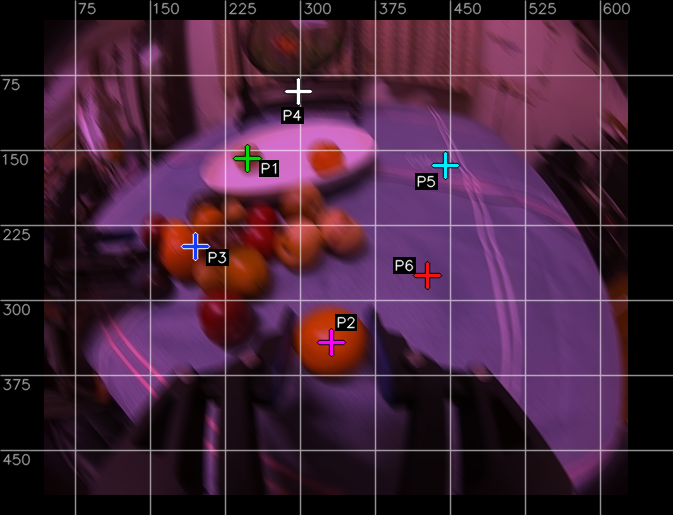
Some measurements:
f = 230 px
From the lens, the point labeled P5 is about 29 centimeters away.
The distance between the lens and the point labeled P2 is 10 centimeters.
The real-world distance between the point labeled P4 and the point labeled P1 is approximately 111 centimeters.
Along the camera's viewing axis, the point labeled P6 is 17 centimeters out.
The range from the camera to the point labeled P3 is 17 centimeters.
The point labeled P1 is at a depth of 29 centimeters.
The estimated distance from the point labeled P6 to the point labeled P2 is 11 centimeters.
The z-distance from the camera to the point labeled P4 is 103 centimeters.
